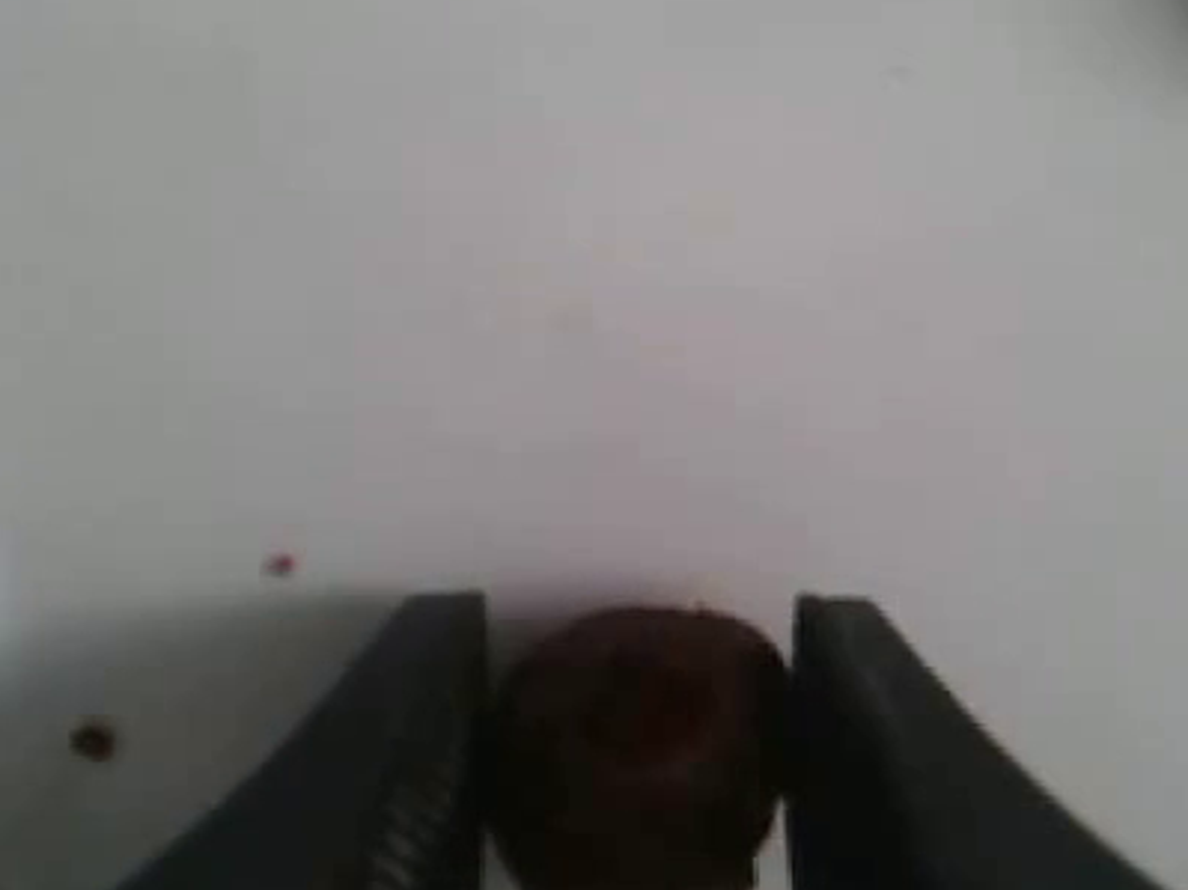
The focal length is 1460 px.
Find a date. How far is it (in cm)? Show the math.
Location: (638, 787)
Edges: (485, 788), (776, 804)
Size in pixels = √((776 - 485)² + (804 - 788)²) = 291 px
Actual size ≈ 2.2 cm
Depth = focal length · actual size / size in pixels = 1460 · 2.2 / 291 = 11.0 cm
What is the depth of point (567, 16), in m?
0.118
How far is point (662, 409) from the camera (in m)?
0.124
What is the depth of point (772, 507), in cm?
12.7
